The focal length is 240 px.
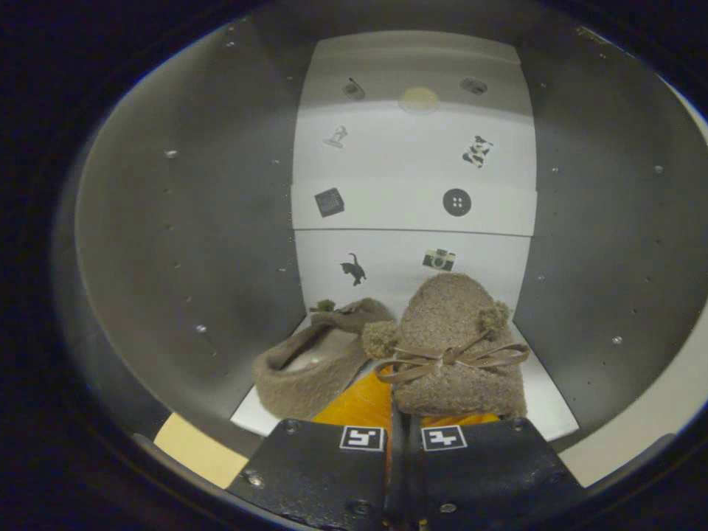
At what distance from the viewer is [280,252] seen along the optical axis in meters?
0.323

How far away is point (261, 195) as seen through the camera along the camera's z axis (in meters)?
0.269

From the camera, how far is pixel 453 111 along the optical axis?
263 millimetres

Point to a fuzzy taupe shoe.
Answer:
[456,335]

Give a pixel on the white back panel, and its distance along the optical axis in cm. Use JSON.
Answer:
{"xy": [414, 198], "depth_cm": 31.5}

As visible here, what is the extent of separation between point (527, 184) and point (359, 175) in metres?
0.248

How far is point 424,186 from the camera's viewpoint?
0.308 metres

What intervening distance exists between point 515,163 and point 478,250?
16.6 centimetres

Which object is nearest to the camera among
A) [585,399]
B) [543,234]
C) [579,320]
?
[585,399]

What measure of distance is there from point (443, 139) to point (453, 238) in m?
0.169

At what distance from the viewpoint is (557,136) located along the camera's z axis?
181 mm

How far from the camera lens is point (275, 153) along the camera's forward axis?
0.282 meters

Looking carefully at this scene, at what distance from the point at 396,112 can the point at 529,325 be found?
411mm

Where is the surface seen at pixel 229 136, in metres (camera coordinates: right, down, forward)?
(-0.134, -0.147, 0.187)

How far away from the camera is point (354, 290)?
0.375m

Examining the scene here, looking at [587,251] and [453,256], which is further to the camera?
[453,256]

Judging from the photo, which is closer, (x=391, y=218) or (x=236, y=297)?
(x=236, y=297)

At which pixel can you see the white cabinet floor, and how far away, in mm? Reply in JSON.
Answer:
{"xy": [548, 403], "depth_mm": 151}

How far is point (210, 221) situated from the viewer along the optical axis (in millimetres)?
190

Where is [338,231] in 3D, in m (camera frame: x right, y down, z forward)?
(-0.024, -0.056, 0.351)

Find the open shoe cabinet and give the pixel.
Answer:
(194,244)
